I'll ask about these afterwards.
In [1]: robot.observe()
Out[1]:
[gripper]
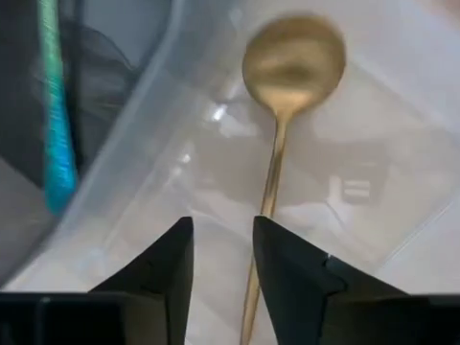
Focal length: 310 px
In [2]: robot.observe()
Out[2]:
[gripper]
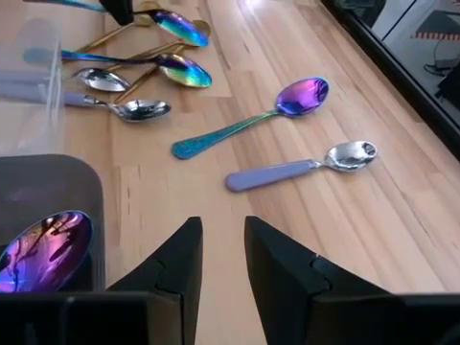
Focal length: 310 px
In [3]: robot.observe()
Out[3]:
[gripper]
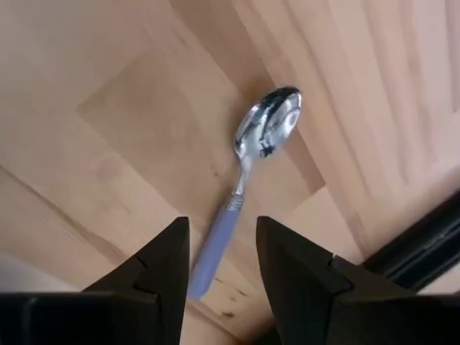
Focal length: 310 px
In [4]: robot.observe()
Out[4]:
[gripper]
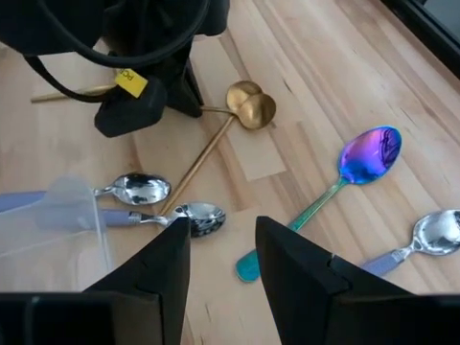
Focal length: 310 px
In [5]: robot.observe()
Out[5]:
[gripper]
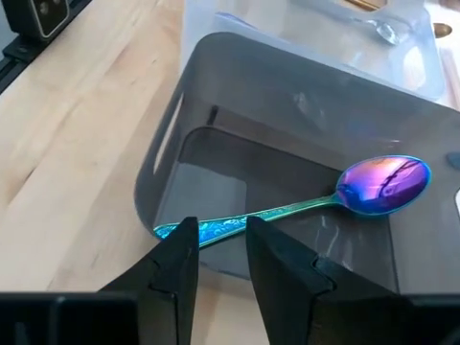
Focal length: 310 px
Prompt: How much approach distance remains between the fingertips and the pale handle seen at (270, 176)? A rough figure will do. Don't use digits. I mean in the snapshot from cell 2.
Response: Seventeen centimetres

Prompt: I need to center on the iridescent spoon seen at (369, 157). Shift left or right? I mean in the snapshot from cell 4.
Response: Right

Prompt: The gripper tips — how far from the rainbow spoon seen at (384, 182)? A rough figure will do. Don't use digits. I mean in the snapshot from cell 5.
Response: Sixteen centimetres

